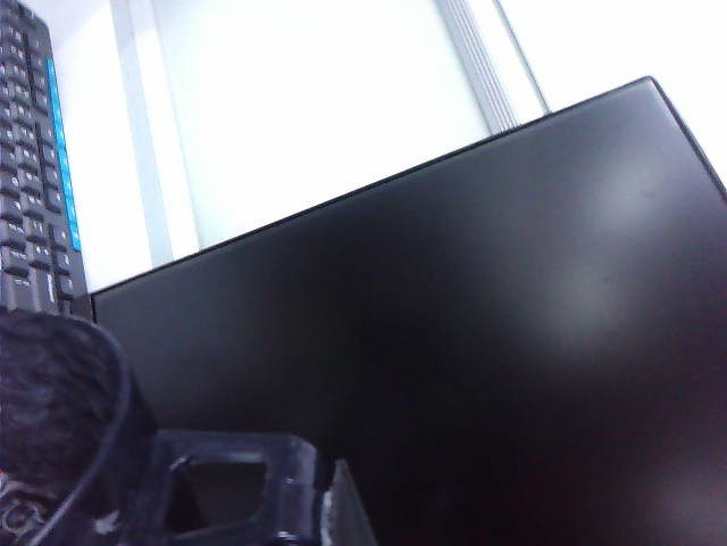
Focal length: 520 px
Estimate the true distance between the surface at (459,528) and the surface at (640,255). Answer in a sentence.
The 3D distance between the surface at (459,528) and the surface at (640,255) comes to 5.2 inches.
Work out how far the surface at (587,341) is from the camera's viewpoint. Answer in a sentence.
The photo places the surface at (587,341) at a depth of 8.3 inches.
Looking at this photo, what's the depth of the surface at (640,255)? Answer in a sentence.
The distance from the camera to the surface at (640,255) is 8.4 inches.
